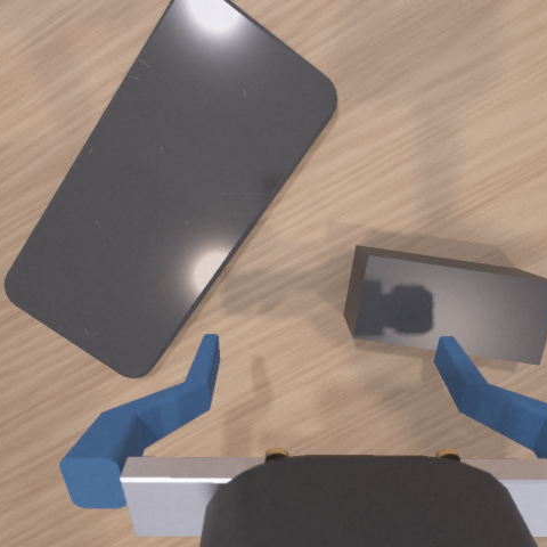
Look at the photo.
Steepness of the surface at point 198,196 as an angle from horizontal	0 deg
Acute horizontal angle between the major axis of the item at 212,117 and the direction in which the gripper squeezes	55 deg
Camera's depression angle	79 deg
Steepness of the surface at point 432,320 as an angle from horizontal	0 deg
